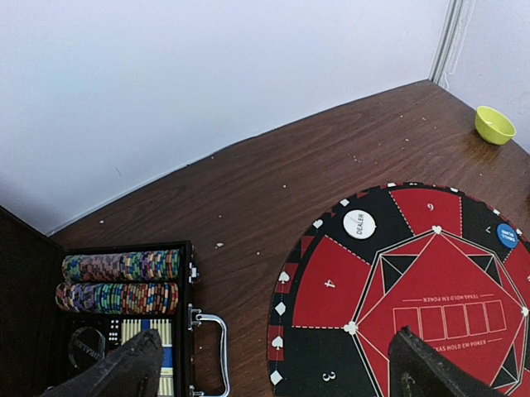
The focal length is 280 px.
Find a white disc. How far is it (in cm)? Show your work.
Position in the image: (358, 223)
Opposite edges: (347, 212), (370, 235)
Size in pixels = sqrt((370 - 347)^2 + (235 - 212)^2) = 33 px
Physical size: about 4.7 cm
Distance from the camera = focal length * physical size / size in pixels = 280 * 4.7 / 33 = 39.9 cm
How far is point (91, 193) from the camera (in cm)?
41.2
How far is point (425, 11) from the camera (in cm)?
50.4
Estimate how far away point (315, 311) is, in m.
0.32
